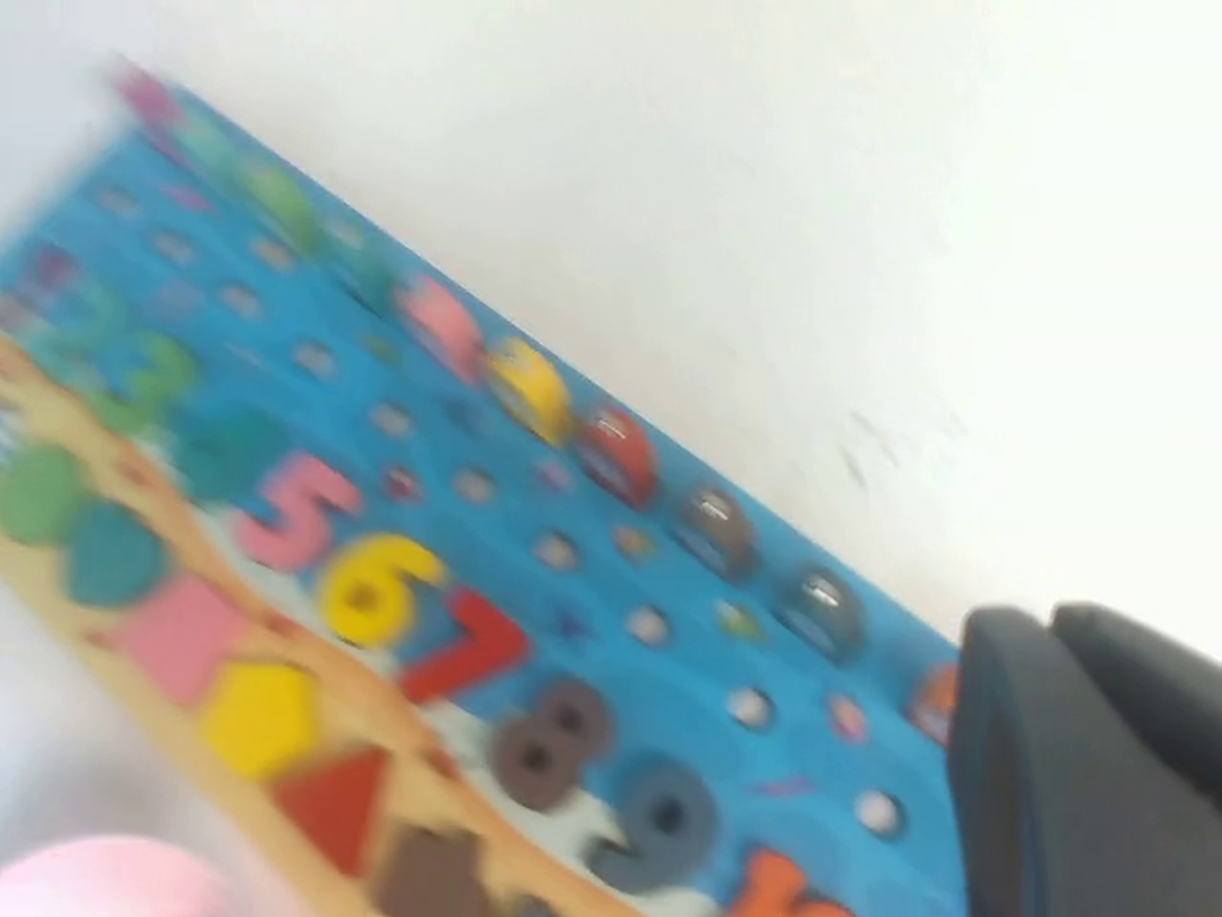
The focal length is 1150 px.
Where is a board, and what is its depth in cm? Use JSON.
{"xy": [468, 640], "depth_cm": 36.6}
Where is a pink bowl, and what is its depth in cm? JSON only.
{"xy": [90, 877], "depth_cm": 34.8}
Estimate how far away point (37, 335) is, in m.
0.439
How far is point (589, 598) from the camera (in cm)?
36.7
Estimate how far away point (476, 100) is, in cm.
45.9
